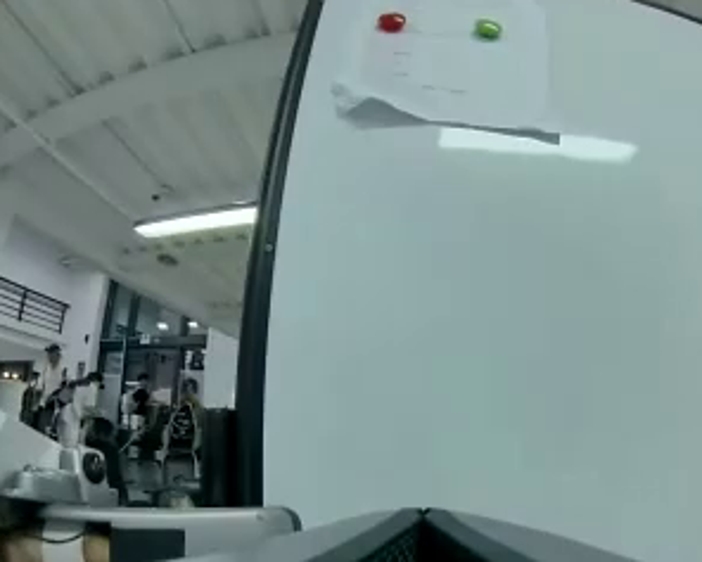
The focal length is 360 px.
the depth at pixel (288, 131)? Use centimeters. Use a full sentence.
From the lens, pixel (288, 131) is about 30.3 centimeters away.
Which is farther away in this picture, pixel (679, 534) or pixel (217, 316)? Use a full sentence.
For pixel (679, 534) versus pixel (217, 316), the deeper object is pixel (217, 316).
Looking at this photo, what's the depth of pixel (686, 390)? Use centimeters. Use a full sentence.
The scene depth at pixel (686, 390) is 17.4 centimeters.
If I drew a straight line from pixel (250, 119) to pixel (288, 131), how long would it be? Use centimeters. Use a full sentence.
Going straight from pixel (250, 119) to pixel (288, 131) covers 217.2 centimeters.
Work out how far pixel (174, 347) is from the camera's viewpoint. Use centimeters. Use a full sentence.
Pixel (174, 347) sits 475.8 centimeters from the camera.
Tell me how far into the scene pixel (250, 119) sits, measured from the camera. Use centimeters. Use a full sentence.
Looking through the camera, pixel (250, 119) is about 220.9 centimeters away.
